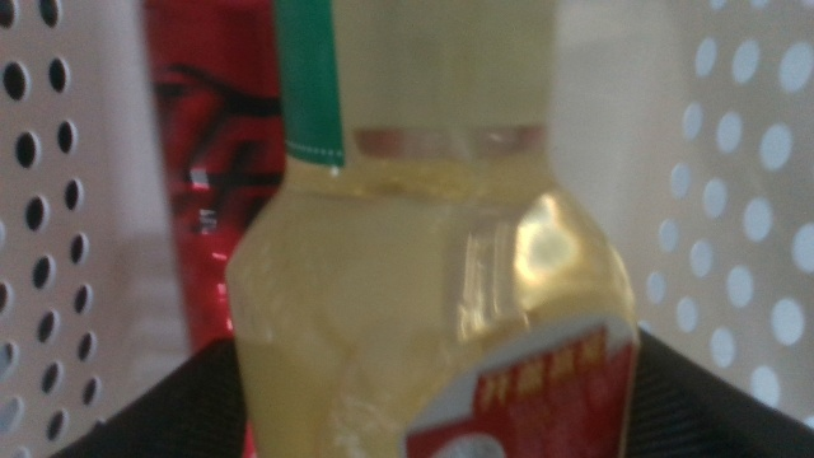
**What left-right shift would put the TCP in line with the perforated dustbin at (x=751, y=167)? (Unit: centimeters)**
Right 10.8 cm

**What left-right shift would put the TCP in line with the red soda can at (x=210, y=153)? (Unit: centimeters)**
Left 7.0 cm

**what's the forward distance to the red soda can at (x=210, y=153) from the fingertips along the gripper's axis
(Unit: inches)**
3.6 in

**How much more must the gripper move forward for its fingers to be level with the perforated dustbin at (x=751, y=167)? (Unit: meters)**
0.082 m

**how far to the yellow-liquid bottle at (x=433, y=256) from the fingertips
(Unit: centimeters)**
4.4 cm

